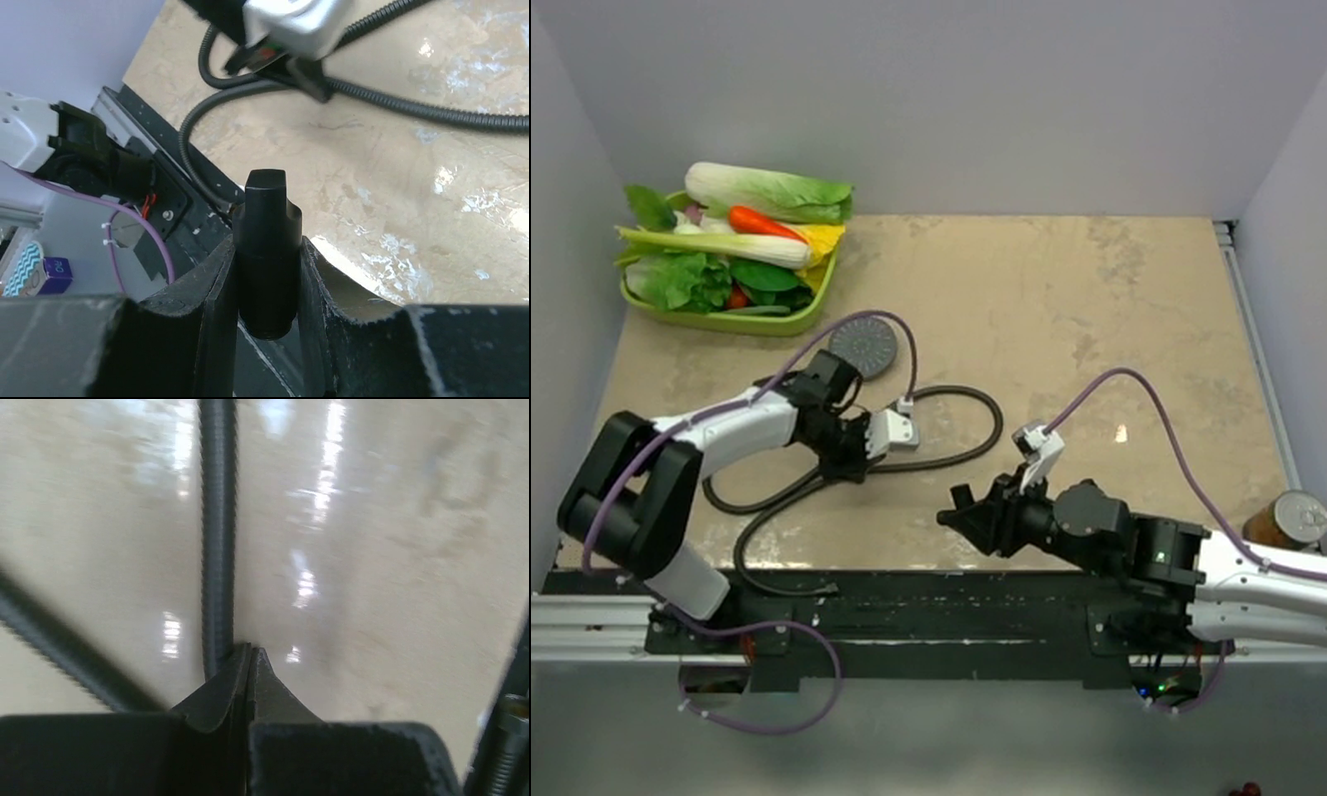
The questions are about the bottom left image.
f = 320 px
Along the direction of approach, how far does the hose at x=217, y=524 lie ahead of the tips?
Answer: 2.6 cm
The hose at x=217, y=524 sits on which side of the fingers, left or right?
Answer: Left
